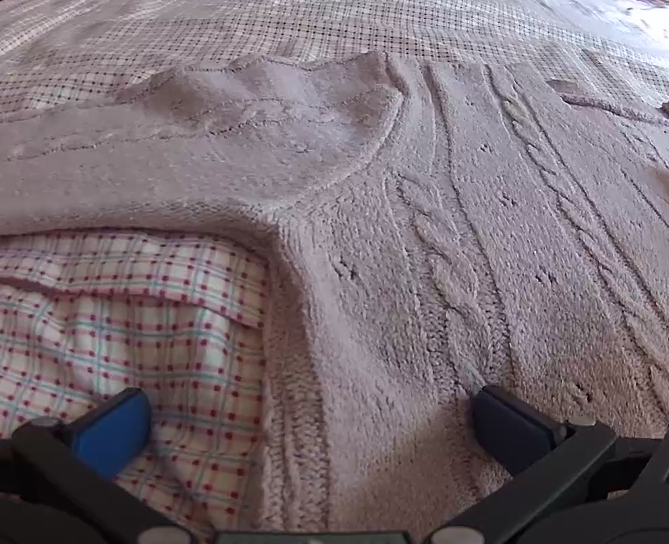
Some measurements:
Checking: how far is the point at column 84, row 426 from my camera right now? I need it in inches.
3.7
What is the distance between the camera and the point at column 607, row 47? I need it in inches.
19.5
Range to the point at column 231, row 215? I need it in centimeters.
17.4
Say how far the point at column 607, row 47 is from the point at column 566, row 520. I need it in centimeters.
60.8
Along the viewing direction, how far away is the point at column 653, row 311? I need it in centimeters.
16.6
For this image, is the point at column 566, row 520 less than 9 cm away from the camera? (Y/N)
Y
